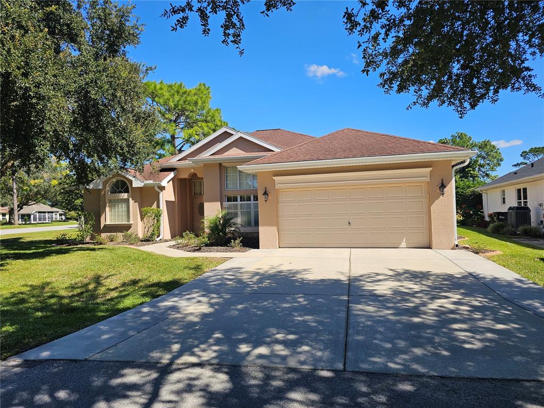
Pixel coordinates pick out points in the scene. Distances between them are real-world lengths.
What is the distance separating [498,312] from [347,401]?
3407mm

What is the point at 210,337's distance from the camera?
13.9ft

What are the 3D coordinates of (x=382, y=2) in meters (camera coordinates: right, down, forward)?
(1.39, -2.52, 4.02)

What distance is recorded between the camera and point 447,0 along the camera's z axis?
3525mm

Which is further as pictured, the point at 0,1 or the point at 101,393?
the point at 0,1

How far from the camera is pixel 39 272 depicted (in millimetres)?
8875

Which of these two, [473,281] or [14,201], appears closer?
[473,281]

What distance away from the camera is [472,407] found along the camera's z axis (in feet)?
8.61

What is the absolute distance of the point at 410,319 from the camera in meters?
4.62

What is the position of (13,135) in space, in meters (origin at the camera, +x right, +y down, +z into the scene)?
(-7.37, -1.96, 9.16)

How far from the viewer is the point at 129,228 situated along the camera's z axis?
16719 millimetres

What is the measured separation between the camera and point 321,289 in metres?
6.39

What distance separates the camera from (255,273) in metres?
8.10

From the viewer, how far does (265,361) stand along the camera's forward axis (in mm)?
3543

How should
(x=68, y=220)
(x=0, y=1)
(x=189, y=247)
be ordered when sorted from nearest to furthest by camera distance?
1. (x=0, y=1)
2. (x=189, y=247)
3. (x=68, y=220)

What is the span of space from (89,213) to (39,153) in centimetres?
831

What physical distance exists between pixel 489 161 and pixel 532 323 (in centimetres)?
5394

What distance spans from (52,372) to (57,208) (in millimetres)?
89147

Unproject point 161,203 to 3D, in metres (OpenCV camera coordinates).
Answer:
(-5.70, -0.01, 16.61)

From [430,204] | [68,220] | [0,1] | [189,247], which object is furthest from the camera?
[68,220]

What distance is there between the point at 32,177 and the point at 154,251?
41.4 metres

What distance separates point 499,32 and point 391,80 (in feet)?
4.44

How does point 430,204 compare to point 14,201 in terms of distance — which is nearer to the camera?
point 430,204
